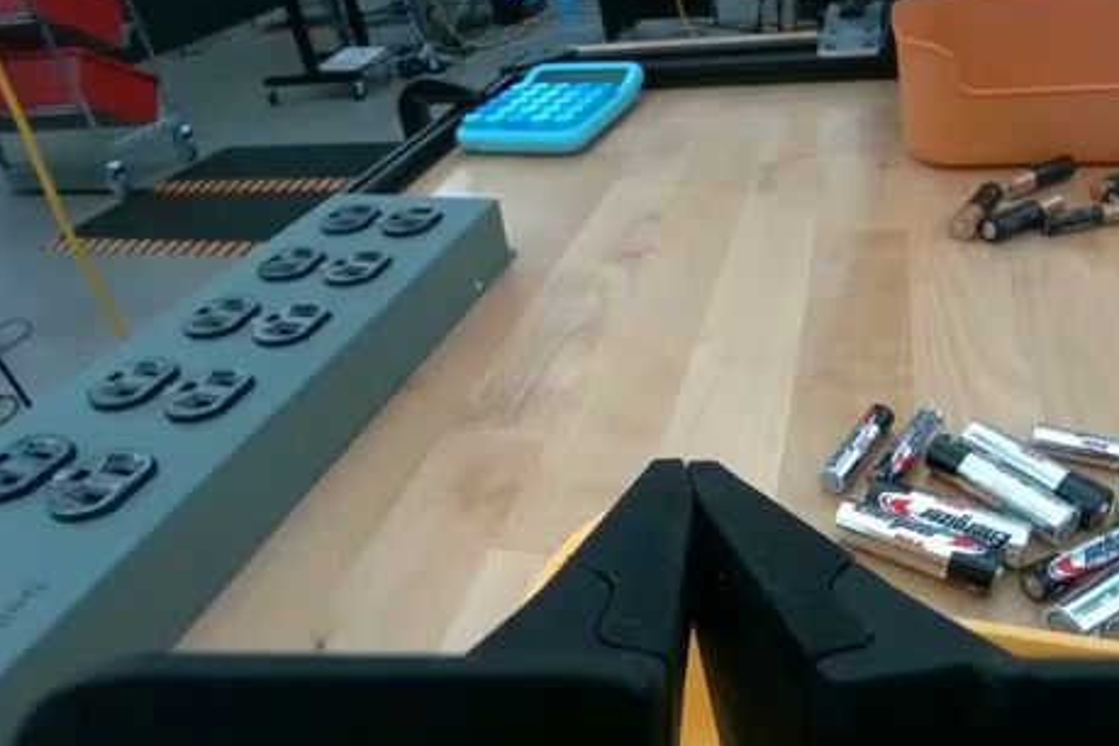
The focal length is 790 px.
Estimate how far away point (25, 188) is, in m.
3.595
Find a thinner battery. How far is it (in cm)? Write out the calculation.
Location: (939, 552)
Edges: (837, 512), (998, 574)
Apparent size = sqrt((998 - 837)^2 + (574 - 512)^2) = 173 px
Actual size ≈ 4.9 cm
Depth = focal length * actual size / apparent size = 790 * 4.9 / 173 = 22.4 cm
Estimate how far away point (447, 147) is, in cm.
63.0
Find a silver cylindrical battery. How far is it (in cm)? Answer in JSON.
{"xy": [981, 479], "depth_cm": 25.8}
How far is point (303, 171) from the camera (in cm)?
331.9
